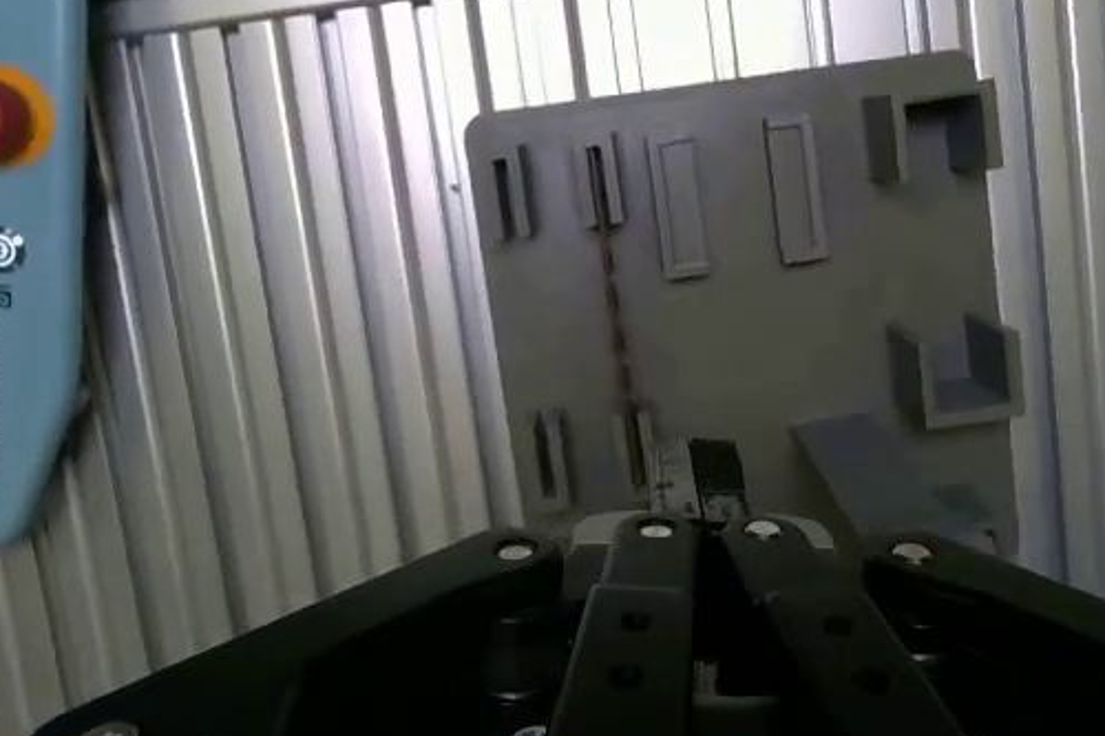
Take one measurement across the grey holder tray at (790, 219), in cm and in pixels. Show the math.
Physical size ≈ 20.4 cm
Edge pixels: (501, 357), (994, 299)
Size in pixels = √((994 - 501)² + (357 - 299)²) = 496 px
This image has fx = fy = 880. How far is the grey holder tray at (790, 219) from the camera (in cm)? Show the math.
Distance = focal length · physical size / size in pixels = 880 · 20.4 / 496 = 36.2 cm
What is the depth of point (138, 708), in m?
0.08
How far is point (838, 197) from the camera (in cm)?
35.1
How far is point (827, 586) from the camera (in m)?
0.10
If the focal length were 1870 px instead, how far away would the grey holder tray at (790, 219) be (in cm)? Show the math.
Distance = focal length · physical size / size in pixels = 1870 · 20.4 / 496 = 76.9 cm
